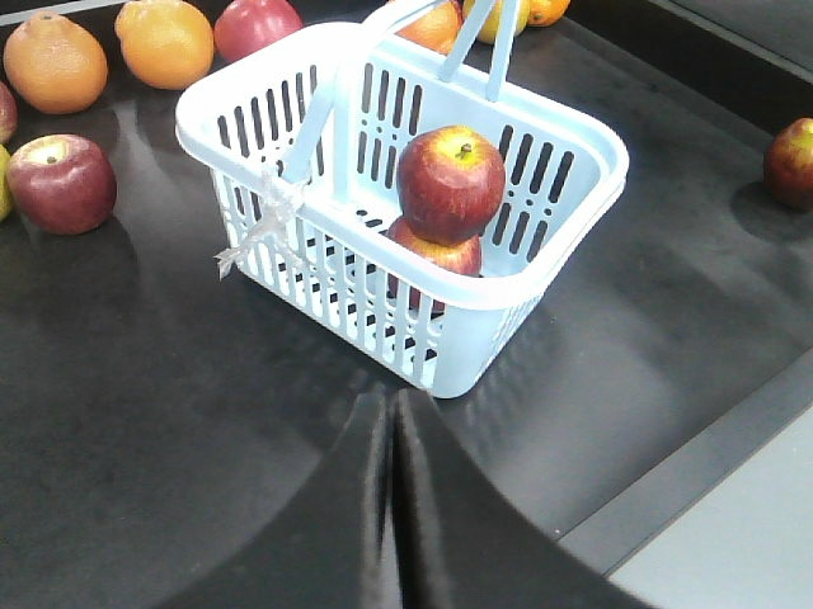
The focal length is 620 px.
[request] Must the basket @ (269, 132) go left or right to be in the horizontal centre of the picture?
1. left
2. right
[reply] 2
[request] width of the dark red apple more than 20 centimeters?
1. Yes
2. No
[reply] 2
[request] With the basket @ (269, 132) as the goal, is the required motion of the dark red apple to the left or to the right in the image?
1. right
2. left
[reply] 2
